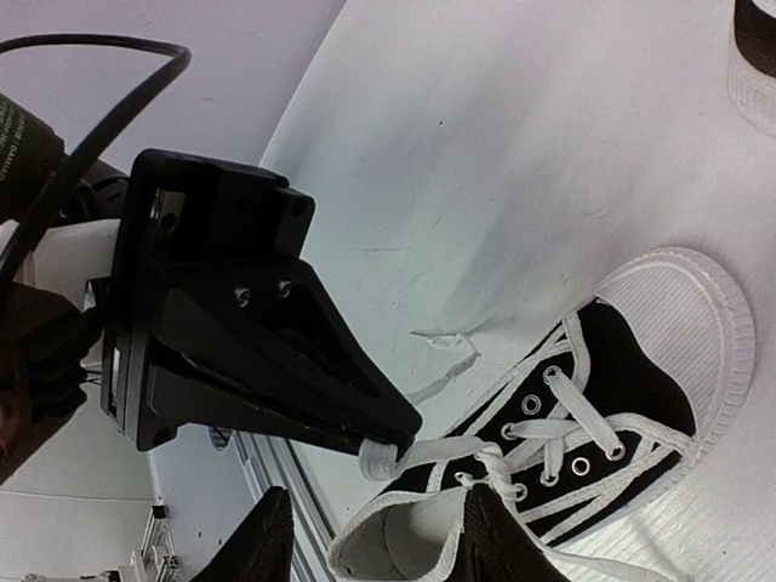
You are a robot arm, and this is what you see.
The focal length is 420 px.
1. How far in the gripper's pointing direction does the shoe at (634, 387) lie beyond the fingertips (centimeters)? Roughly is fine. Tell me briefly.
5 cm in the pointing direction.
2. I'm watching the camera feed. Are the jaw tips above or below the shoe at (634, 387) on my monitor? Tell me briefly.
The jaw tips appear below the shoe at (634, 387) in the frame.
